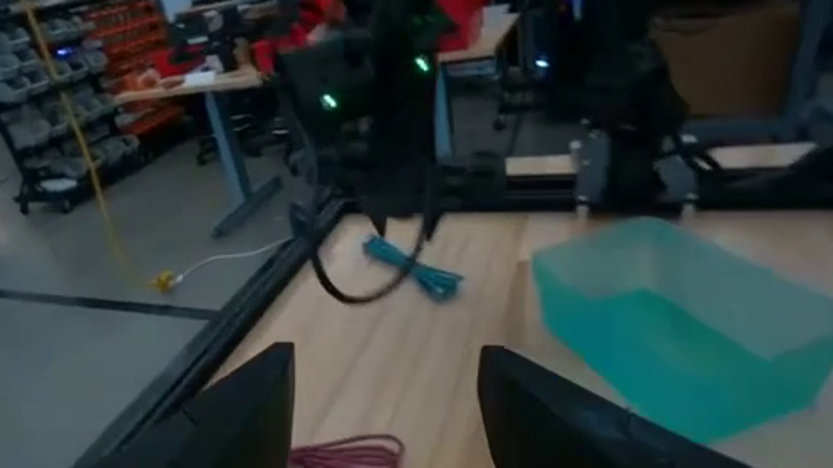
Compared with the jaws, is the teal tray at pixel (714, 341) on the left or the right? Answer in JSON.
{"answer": "right"}
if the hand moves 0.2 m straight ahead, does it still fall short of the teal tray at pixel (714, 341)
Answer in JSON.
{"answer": true}
